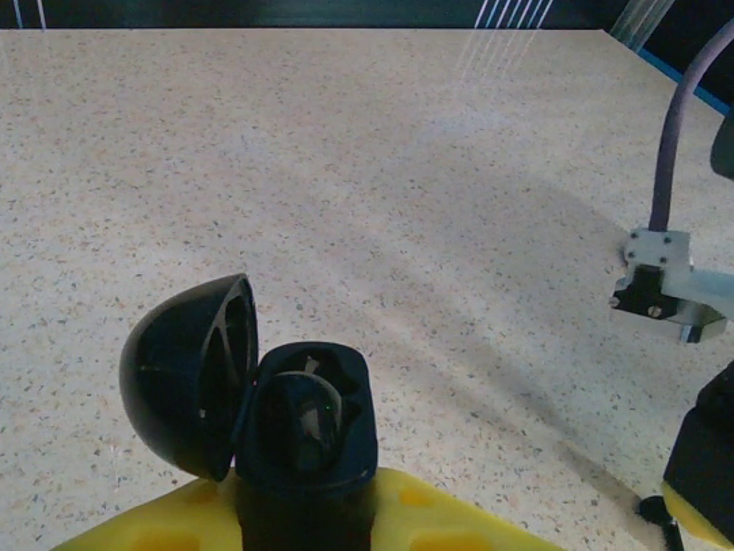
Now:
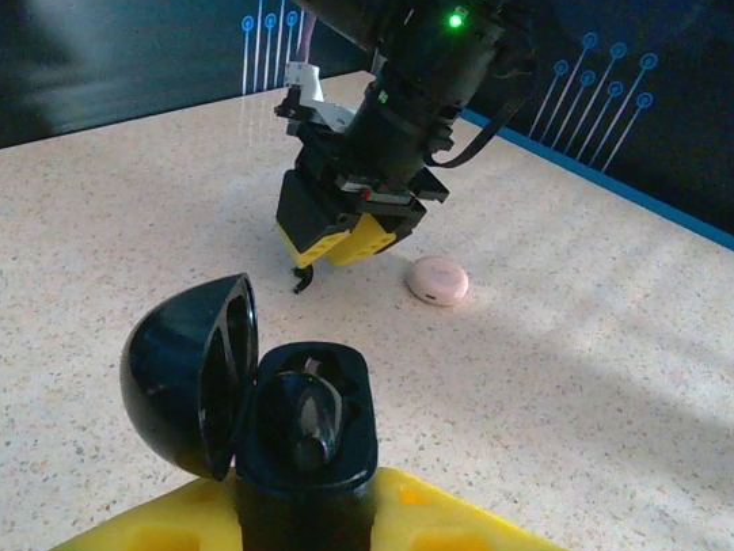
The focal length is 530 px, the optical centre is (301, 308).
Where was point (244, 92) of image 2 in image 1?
[476, 26]
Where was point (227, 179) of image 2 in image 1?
[451, 106]
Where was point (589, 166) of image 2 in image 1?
out of view
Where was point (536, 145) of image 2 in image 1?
out of view
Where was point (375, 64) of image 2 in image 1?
[617, 25]
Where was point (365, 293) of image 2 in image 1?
[577, 249]
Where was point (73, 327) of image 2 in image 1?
[302, 201]
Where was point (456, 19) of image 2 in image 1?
out of view
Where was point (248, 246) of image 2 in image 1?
[467, 173]
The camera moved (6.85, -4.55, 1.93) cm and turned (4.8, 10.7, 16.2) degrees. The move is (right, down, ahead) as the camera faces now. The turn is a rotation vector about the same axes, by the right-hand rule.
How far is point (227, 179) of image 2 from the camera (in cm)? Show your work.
In image 1: (451, 106)
Lens distortion: small
Without the rotation = (451, 106) rotated by (-4.8, -10.7, -16.2) degrees = (295, 141)
Shift in x = 295 - 227 = 68 px
Pixels from centre = 295 - 301 = -6 px
Depth = (focal length * move right - pixels from centre * move ahead) / shift = (530 * 6.85 - (-6) * 1.93) / 68 = (3630.5 - (-11.58)) / 68 = 3642.08 / 68 = 53.6 cm
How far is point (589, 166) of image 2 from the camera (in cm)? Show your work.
In image 1: out of view, so can't triangulate
Depth by eye: about 69.7 cm
